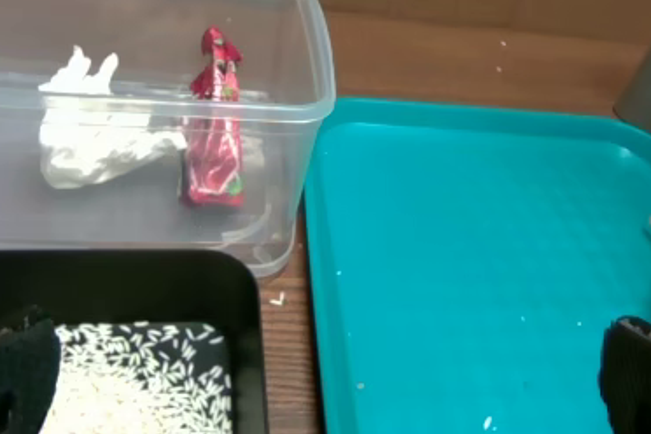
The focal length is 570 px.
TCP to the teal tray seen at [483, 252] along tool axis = 21 cm
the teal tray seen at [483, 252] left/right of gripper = right
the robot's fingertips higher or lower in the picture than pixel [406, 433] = higher
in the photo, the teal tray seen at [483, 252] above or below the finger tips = above
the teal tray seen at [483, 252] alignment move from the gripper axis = right 9 cm; down 14 cm
